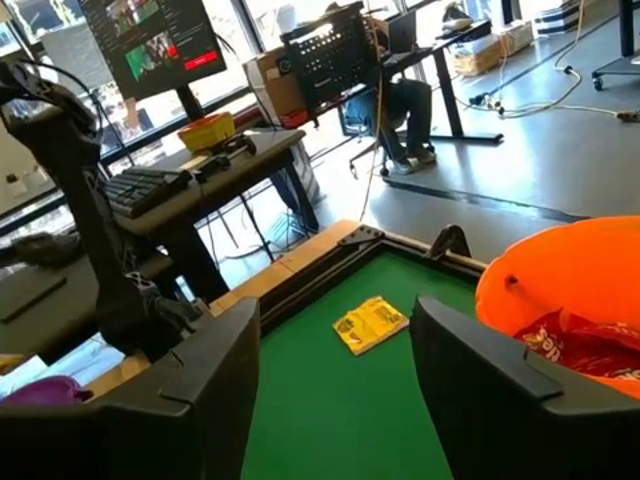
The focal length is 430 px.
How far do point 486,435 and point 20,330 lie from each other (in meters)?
1.003

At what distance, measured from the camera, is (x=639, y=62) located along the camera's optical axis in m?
3.002

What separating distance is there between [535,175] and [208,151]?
2065mm

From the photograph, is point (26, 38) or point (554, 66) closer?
point (26, 38)

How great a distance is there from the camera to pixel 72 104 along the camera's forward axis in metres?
0.524

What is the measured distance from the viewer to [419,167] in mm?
3257

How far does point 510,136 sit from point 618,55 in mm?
1438

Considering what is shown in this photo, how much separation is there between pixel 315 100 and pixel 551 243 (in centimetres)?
215.3

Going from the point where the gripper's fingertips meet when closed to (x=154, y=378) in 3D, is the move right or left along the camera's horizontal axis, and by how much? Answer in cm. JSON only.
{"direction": "left", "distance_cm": 3.0}

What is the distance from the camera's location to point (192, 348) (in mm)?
72

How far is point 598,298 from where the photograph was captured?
38.3cm

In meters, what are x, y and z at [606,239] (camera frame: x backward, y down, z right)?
(-0.368, -0.001, 0.236)

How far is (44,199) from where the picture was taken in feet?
9.137

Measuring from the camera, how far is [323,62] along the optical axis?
7.666 feet

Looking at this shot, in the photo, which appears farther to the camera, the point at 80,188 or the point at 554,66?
the point at 554,66

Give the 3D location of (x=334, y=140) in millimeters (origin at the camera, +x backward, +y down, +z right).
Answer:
(-3692, -845, 113)

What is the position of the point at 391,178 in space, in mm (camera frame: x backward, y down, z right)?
(-3291, -467, 531)

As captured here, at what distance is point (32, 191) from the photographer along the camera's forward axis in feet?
8.892

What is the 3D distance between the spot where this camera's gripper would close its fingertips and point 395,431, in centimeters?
36.3

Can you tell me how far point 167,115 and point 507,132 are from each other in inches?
100.45

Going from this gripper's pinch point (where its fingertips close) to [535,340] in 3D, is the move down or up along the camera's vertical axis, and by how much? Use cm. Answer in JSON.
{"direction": "down", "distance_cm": 6.6}

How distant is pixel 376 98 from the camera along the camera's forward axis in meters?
2.693

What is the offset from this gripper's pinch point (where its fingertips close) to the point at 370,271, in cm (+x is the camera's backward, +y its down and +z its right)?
(-56.9, 3.0, 7.1)

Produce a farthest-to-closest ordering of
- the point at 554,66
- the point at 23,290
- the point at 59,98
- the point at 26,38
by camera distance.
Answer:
the point at 554,66 → the point at 26,38 → the point at 23,290 → the point at 59,98

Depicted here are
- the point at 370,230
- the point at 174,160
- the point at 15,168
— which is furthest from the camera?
the point at 15,168

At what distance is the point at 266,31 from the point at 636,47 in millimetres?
2800
